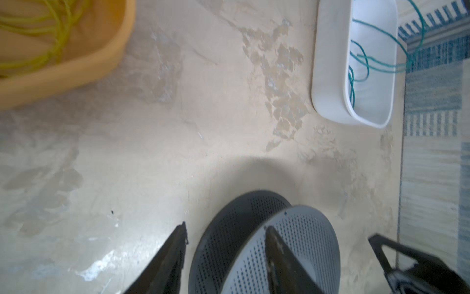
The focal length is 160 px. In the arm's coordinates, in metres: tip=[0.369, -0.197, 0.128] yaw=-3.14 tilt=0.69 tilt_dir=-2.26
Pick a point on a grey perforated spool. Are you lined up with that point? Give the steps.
Grey perforated spool: pixel (304, 228)
Spot straight below the gripper: (179, 192)
Error right in the picture ≈ 0.132 m
Error up in the picture ≈ -0.040 m
Picture right, in the arm's axes = (cos(yaw), sin(yaw)) = (cos(-3.14), sin(-3.14)) = (-1.000, -0.002)
Picture up, in the arm's axes = (-sin(yaw), cos(yaw)) = (0.002, -1.000)
Move = error right · picture right + error up · picture up = 0.132 · (-1.000, -0.002) + (-0.040) · (0.002, -1.000) = (-0.132, 0.040) m
Goal = tip + move = (0.369, -0.197) + (-0.132, 0.040) = (0.237, -0.157) m
Length of the move = √((-0.132)² + 0.040²) = 0.138 m
Lined up (within 0.02 m)? 0.138 ≥ 0.02, so no
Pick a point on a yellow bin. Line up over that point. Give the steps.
Yellow bin: pixel (76, 71)
Spot straight below the gripper: (179, 192)
Error right in the picture ≈ -0.078 m
Error up in the picture ≈ 0.092 m
Picture right, in the arm's axes = (cos(yaw), sin(yaw)) = (cos(-3.14), sin(-3.14)) = (-1.000, -0.002)
Picture up, in the arm's axes = (-sin(yaw), cos(yaw)) = (0.002, -1.000)
Move = error right · picture right + error up · picture up = -0.078 · (-1.000, -0.002) + 0.092 · (0.002, -1.000) = (0.078, -0.092) m
Goal = tip + move = (0.369, -0.197) + (0.078, -0.092) = (0.447, -0.289) m
Length of the move = √(0.078² + (-0.092)²) = 0.121 m
Already lined up (within 0.02 m)? 0.121 ≥ 0.02, so no
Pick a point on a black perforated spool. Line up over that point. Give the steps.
Black perforated spool: pixel (239, 218)
Spot straight below the gripper: (179, 192)
Error right in the picture ≈ 0.082 m
Error up in the picture ≈ -0.043 m
Picture right, in the arm's axes = (cos(yaw), sin(yaw)) = (cos(-3.14), sin(-3.14)) = (-1.000, -0.002)
Picture up, in the arm's axes = (-sin(yaw), cos(yaw)) = (0.002, -1.000)
Move = error right · picture right + error up · picture up = 0.082 · (-1.000, -0.002) + (-0.043) · (0.002, -1.000) = (-0.082, 0.043) m
Goal = tip + move = (0.369, -0.197) + (-0.082, 0.043) = (0.287, -0.154) m
Length of the move = √((-0.082)² + 0.043²) = 0.093 m
Already lined up (within 0.02 m)? 0.093 ≥ 0.02, so no
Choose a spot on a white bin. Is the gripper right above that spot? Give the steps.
White bin: pixel (336, 29)
Spot straight below the gripper: (179, 192)
Error right in the picture ≈ 0.226 m
Error up in the picture ≈ 0.222 m
Picture right, in the arm's axes = (cos(yaw), sin(yaw)) = (cos(-3.14), sin(-3.14)) = (-1.000, -0.002)
Picture up, in the arm's axes = (-sin(yaw), cos(yaw)) = (0.002, -1.000)
Move = error right · picture right + error up · picture up = 0.226 · (-1.000, -0.002) + 0.222 · (0.002, -1.000) = (-0.226, -0.222) m
Goal = tip + move = (0.369, -0.197) + (-0.226, -0.222) = (0.143, -0.419) m
Length of the move = √((-0.226)² + (-0.222)²) = 0.317 m
Lined up (within 0.02 m)? 0.317 ≥ 0.02, so no
